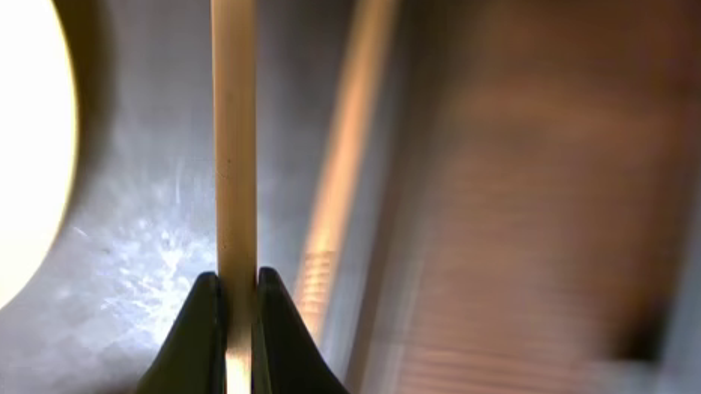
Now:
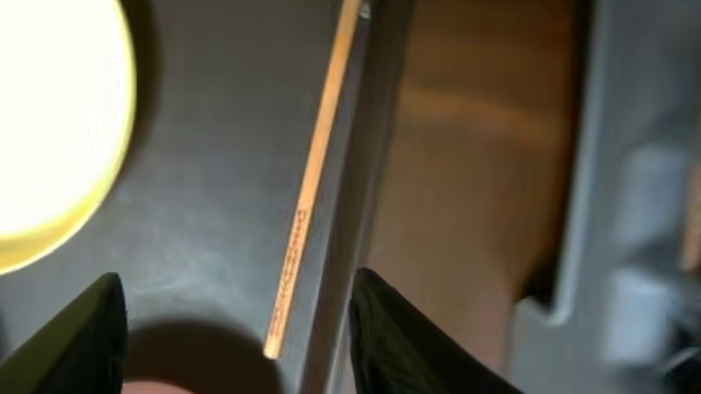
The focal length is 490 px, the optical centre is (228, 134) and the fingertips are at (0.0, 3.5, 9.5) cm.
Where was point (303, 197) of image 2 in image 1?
[326, 233]
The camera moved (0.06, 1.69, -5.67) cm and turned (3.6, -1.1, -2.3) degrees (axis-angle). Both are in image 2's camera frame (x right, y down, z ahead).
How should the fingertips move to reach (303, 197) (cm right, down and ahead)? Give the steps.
Match in image 1: (326, 233)
Lens distortion: small
Without the rotation = (326, 233) rotated by (-3.6, 1.1, 2.3) degrees = (333, 270)
Shift in y = 270 - 197 = 73 px
Pixels from centre = 270 - 134 = 136 px
Depth = (focal length * move down - pixels from centre * move ahead) / shift = (490 * 1.69 - 136 * (-5.67)) / 73 = (828.1 - (-771.12)) / 73 = 1599.22 / 73 = 21.9 cm
Right of the camera = (x - centre x) * depth / focal length = (303 - 228) * 21.9 / 490 = 3.4 cm
Down from the camera = (y - centre y) * depth / focal length = (197 - 134) * 21.9 / 490 = 2.8 cm
Offset = (right, down, depth) - fingertips = (3.4, 2.8, 21.9) - (0.0, 3.5, 9.5) = (3.4, -0.7, 12.4) cm
Between the fingers? no
